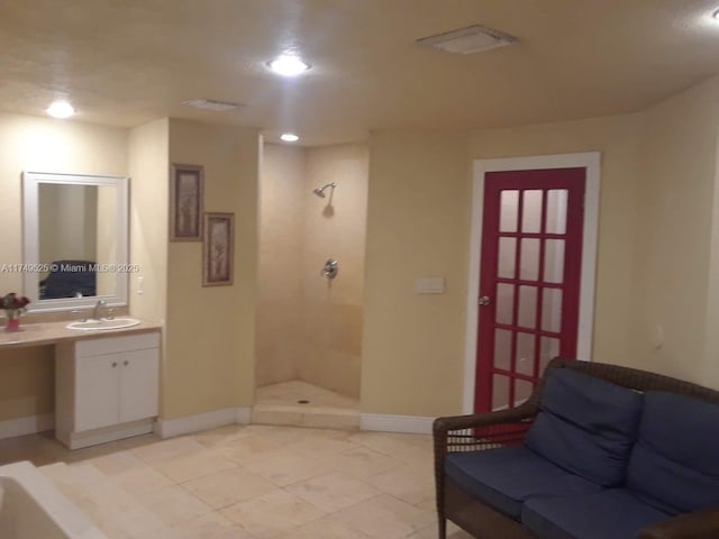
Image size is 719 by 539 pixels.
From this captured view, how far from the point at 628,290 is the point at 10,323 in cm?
398

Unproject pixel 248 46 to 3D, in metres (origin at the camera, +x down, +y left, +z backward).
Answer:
(-0.90, 0.44, -2.48)

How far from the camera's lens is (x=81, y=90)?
3.40 meters

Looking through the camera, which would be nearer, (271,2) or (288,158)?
(271,2)

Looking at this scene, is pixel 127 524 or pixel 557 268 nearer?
pixel 127 524

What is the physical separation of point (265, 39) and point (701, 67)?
1.85m

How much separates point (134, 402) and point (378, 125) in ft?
8.53

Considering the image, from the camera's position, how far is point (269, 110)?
3896mm

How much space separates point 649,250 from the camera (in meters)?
3.51

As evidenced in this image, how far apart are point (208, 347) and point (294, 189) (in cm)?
190

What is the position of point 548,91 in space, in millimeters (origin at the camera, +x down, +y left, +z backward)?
(-918, -976, -3180)

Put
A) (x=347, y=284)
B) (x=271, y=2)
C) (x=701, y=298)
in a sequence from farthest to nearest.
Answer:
1. (x=347, y=284)
2. (x=701, y=298)
3. (x=271, y=2)

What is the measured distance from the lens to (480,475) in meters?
2.84

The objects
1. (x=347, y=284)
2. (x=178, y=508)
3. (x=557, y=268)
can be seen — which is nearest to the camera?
(x=178, y=508)

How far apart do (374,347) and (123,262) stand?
203 cm

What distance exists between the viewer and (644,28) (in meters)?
2.16

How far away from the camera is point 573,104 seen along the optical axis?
350 cm

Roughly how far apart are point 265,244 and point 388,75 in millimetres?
3042

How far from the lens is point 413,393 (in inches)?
184

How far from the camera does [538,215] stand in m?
4.16

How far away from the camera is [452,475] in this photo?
9.81 feet

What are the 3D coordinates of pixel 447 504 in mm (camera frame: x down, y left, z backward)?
(1152, -432, -3020)

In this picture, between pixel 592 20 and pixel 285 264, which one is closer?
pixel 592 20
